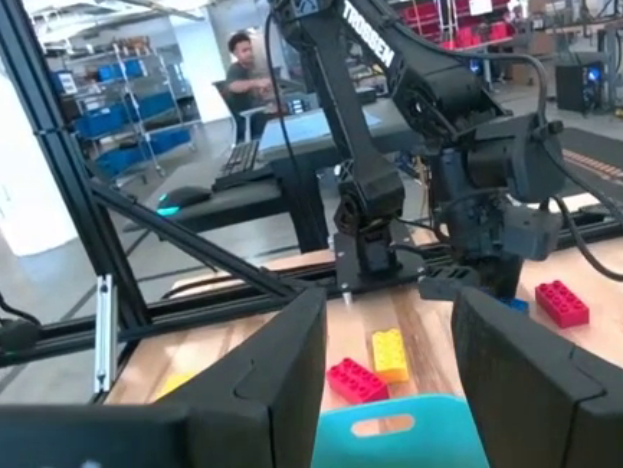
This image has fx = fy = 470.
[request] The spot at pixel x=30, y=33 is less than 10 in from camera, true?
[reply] No.
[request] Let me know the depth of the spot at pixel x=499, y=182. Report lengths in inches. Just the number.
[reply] 15.8
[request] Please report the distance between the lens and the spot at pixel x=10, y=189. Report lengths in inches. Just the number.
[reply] 155.9
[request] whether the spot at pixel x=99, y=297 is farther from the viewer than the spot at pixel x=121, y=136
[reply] No.
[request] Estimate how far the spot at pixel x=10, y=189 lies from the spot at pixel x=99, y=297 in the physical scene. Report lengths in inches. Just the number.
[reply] 157.0
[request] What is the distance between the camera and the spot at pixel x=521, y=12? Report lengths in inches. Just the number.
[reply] 185.1
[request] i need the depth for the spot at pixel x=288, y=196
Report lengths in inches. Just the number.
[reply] 41.4
